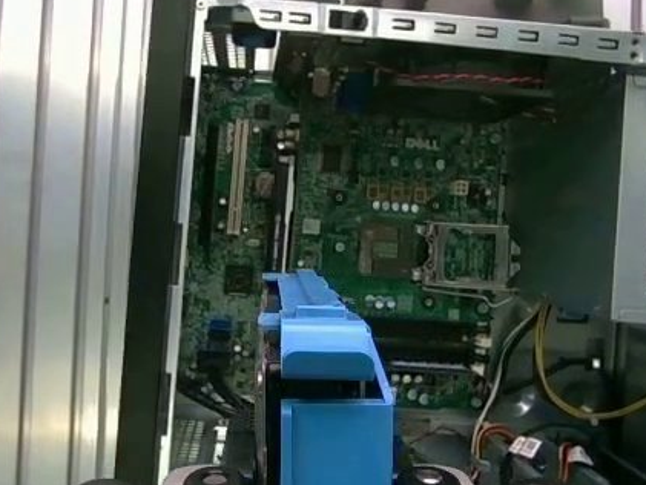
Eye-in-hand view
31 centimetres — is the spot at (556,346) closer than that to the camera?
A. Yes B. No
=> B
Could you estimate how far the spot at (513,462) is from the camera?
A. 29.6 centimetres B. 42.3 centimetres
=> B
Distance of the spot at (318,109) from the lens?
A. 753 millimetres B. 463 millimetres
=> B
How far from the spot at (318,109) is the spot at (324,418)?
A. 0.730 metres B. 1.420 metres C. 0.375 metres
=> C
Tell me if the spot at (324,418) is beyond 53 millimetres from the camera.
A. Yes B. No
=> A
